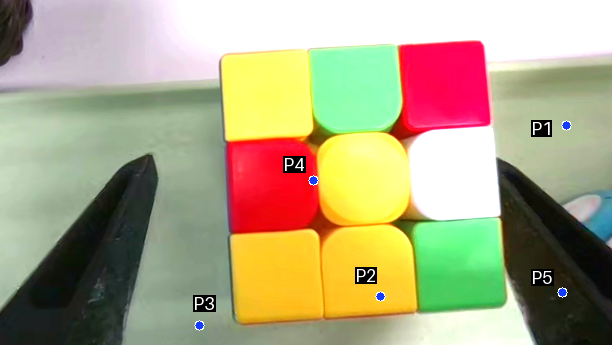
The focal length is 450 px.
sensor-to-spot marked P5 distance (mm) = 85
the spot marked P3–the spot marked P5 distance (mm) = 104
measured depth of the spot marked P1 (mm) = 152
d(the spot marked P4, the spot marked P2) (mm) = 27
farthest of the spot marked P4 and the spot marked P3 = spot marked P3
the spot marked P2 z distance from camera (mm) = 89
